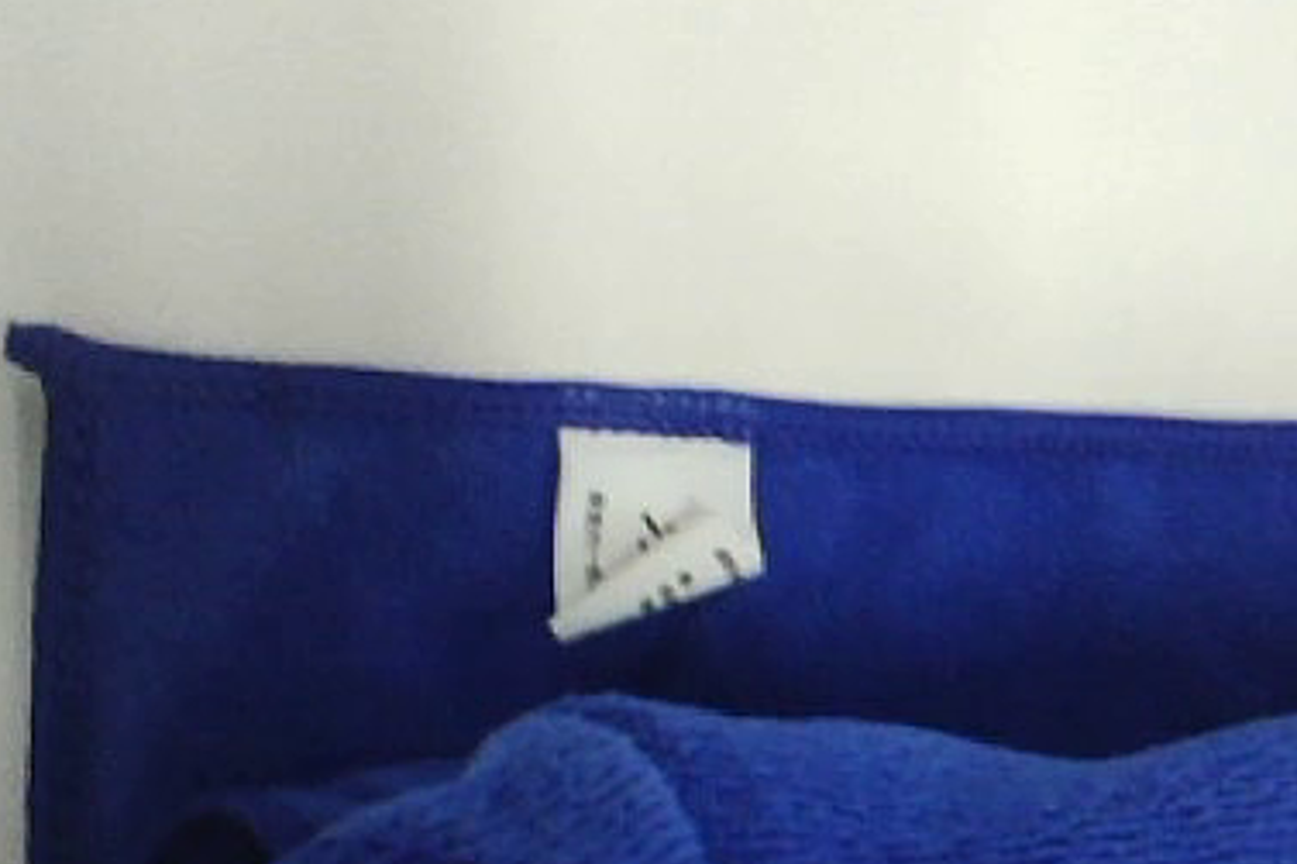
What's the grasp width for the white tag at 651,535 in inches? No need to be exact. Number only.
1
